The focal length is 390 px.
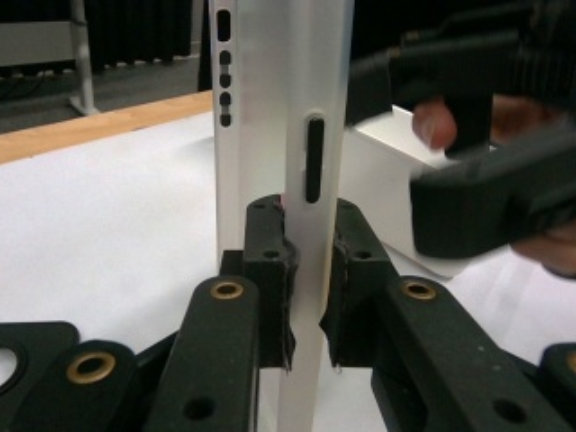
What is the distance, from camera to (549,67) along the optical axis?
14.0 cm

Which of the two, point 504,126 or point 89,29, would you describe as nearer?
point 504,126

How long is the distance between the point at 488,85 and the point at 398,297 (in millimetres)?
120

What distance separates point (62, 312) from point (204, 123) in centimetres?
32.6

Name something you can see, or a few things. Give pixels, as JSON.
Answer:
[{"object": "case", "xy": [283, 135]}]

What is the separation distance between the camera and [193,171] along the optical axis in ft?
1.351

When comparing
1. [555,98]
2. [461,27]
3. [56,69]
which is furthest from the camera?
[56,69]

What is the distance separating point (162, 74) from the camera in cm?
237.2

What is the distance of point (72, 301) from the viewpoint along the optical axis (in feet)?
0.837

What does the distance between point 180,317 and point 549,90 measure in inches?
9.26

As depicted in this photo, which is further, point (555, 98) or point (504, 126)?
point (504, 126)

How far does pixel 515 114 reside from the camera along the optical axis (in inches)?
6.69

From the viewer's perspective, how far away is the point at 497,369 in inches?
2.10

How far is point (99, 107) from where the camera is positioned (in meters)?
1.869

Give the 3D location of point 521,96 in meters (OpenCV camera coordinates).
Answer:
(0.089, -0.046, 0.154)

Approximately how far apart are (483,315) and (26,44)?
1.785 m

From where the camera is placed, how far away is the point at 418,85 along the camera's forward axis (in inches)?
6.22

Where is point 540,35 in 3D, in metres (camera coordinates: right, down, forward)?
(0.088, -0.063, 0.141)
